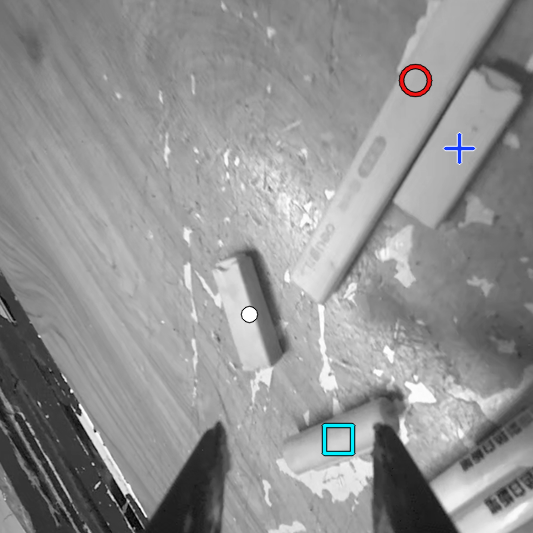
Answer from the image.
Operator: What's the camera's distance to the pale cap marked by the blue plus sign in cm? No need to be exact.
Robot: About 10 cm.
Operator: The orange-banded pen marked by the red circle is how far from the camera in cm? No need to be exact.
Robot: That's 10 cm.
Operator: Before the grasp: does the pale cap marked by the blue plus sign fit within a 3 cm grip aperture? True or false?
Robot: true
